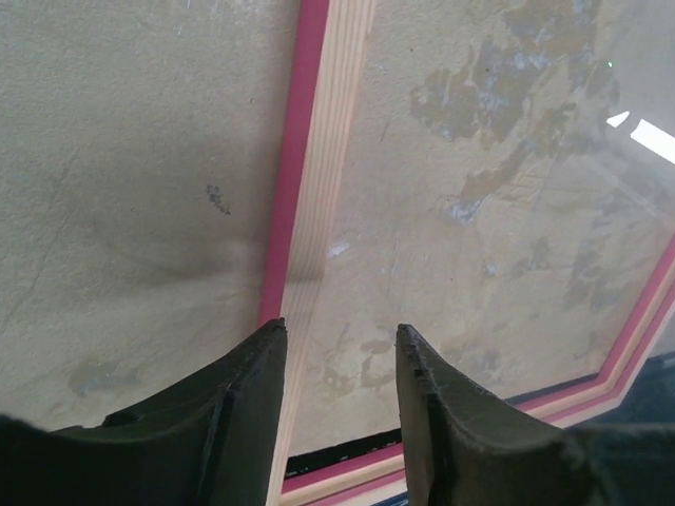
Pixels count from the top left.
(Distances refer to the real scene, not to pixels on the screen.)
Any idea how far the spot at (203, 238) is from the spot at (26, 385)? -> around 7.4 centimetres
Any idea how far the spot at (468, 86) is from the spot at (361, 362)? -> around 13.5 centimetres
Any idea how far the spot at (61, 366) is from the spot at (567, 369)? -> around 33.3 centimetres
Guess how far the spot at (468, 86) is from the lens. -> around 17.5 centimetres
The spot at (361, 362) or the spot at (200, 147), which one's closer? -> the spot at (200, 147)
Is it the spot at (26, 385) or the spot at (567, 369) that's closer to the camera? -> the spot at (26, 385)
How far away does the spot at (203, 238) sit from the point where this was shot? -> around 15.6 centimetres
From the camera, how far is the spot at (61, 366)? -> around 15.6 centimetres
